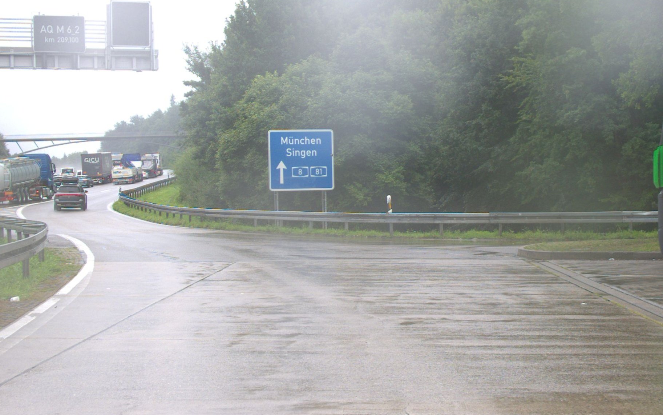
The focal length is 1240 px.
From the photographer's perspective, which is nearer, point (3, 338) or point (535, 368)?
point (535, 368)

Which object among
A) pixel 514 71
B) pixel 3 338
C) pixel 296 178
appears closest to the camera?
pixel 3 338

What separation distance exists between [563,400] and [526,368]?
1567mm

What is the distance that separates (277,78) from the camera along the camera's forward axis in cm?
5424

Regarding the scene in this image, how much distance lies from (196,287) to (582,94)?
1306 inches

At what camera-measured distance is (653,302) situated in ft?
53.4

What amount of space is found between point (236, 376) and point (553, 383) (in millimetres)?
2472

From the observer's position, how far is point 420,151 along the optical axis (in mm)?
51547

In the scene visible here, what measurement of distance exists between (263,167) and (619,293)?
3632 cm

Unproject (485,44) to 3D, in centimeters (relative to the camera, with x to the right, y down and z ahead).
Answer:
(810, -850, 6563)

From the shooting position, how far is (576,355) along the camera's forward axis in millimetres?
11039

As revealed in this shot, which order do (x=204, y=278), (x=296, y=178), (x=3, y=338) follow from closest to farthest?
(x=3, y=338)
(x=204, y=278)
(x=296, y=178)

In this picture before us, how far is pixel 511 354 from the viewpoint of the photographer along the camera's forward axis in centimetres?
1104

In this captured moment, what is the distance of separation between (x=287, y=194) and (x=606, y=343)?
1609 inches

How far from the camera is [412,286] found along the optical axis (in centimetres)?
1835

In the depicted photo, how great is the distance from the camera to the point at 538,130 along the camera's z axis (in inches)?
2255

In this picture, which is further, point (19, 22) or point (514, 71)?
point (514, 71)

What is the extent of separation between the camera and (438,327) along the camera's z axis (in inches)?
515

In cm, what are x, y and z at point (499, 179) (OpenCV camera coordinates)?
(788, -132, 5832)

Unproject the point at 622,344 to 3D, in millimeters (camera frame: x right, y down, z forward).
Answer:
(2723, 1276, 11678)

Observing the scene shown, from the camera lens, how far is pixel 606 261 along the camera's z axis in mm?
24508

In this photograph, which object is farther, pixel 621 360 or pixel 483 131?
pixel 483 131

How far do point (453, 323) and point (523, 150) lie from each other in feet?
149
